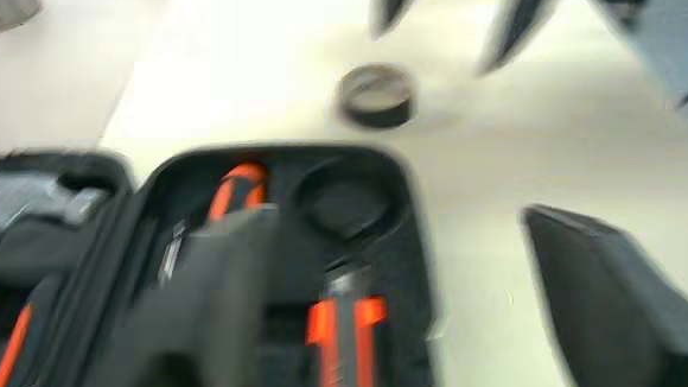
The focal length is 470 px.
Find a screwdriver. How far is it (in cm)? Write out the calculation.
Location: (344, 319)
Edges: (314, 366), (379, 368)
Size in the image = √((379 − 314)² + (368 − 366)²) = 65 px
Actual size ≈ 2.6 cm
Depth = focal length × actual size / size in the image = 470 × 2.6 / 65 = 18.8 cm
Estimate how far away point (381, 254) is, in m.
0.219
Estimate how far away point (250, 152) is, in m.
0.256
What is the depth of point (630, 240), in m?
0.077
